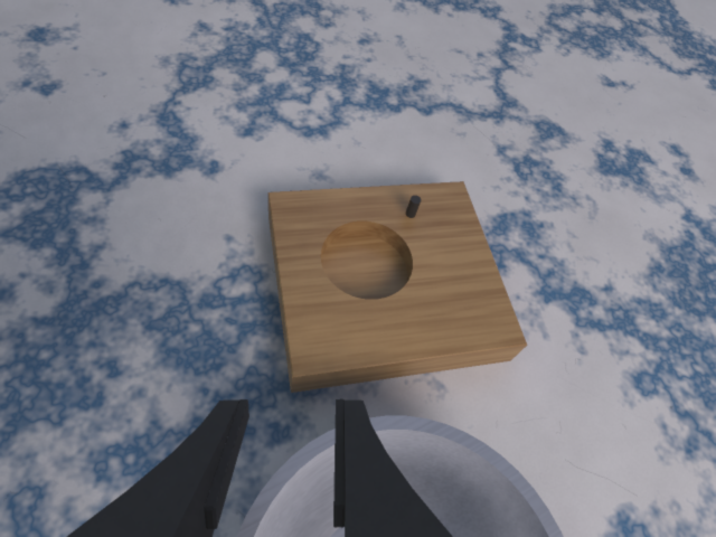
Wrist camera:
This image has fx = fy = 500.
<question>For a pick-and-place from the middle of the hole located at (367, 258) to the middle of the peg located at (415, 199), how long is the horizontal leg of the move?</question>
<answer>Approx. 3.5 cm</answer>
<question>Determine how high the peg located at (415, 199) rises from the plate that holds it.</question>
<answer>Approx. 1.1 cm</answer>
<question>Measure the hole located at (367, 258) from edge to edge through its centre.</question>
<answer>Approx. 4.2 cm</answer>
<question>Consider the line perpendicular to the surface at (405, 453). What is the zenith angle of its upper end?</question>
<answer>Approx. 65°</answer>
